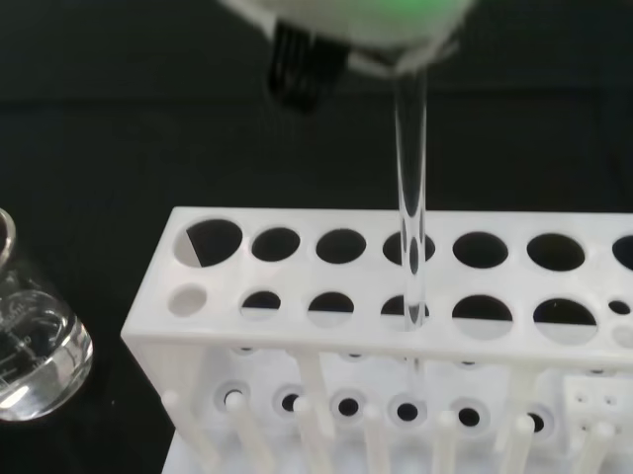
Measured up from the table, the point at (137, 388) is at 0.0 inches.
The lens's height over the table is 11.0 inches.
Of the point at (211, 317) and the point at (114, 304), the point at (211, 317) is higher.
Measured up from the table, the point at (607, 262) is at 3.5 inches.
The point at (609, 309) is 3.5 inches above the table.
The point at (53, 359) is 1.1 inches above the table.
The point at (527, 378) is 2.9 inches above the table.
